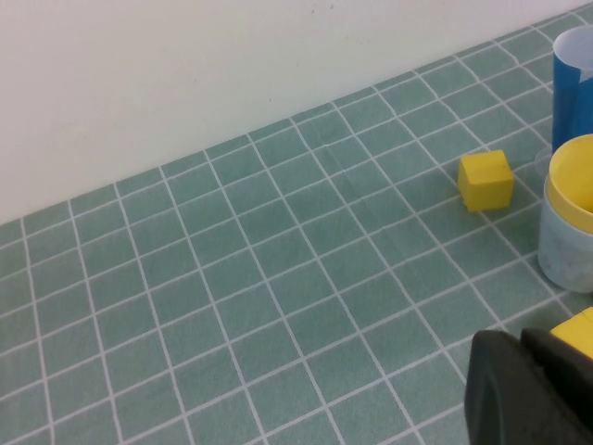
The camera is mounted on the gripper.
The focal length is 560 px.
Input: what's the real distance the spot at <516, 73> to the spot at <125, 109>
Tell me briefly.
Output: approx 40.9 centimetres
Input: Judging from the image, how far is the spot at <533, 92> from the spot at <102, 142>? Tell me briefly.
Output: Roughly 44.0 centimetres.
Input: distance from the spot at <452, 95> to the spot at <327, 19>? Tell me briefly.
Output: Best guess: 15.7 centimetres.
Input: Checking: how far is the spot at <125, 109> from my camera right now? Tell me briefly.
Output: Approximately 54.2 centimetres.
